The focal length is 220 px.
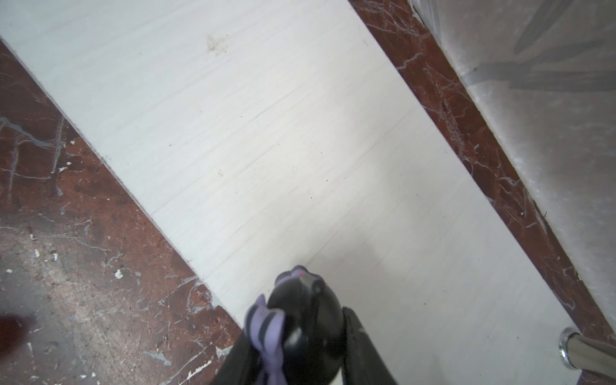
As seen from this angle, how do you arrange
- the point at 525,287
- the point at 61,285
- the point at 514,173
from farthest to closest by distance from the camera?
the point at 514,173, the point at 525,287, the point at 61,285

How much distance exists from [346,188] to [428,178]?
0.071 metres

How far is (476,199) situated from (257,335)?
7.83 inches

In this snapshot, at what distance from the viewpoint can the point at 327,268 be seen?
0.460 feet

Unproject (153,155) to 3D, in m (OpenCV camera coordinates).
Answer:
(-0.083, -0.021, 0.123)

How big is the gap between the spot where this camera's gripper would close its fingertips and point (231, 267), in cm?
5.1

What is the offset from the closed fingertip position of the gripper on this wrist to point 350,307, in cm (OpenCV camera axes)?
(3.4, 1.9, 4.7)

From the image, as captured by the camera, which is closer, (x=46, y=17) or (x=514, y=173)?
(x=46, y=17)

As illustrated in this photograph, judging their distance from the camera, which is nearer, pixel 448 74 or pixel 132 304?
pixel 132 304

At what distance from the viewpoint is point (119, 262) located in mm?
166

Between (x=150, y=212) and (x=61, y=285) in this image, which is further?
(x=61, y=285)

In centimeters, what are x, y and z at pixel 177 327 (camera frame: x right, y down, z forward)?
(-9.6, 9.9, 17.1)

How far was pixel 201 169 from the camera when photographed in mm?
128

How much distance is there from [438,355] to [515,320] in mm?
80

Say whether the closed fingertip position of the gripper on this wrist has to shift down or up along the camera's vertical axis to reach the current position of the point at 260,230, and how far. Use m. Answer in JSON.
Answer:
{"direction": "up", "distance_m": 0.029}

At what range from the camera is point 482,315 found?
0.167 m

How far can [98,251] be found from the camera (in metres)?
0.164

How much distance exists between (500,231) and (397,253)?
0.104 m

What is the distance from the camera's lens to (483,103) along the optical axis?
30.4 centimetres

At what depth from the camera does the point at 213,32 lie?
0.140 m

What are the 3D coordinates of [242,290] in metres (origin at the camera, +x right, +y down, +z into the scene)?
(-0.033, 0.052, 0.126)

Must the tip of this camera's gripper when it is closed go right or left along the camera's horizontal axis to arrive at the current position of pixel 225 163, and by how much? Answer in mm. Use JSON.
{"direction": "left", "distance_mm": 44}

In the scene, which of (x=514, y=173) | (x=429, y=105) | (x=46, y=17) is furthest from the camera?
(x=514, y=173)

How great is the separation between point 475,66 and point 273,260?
36.2cm

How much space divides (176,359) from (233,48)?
21.8 cm

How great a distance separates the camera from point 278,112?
145 millimetres

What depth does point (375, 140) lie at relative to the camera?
162mm
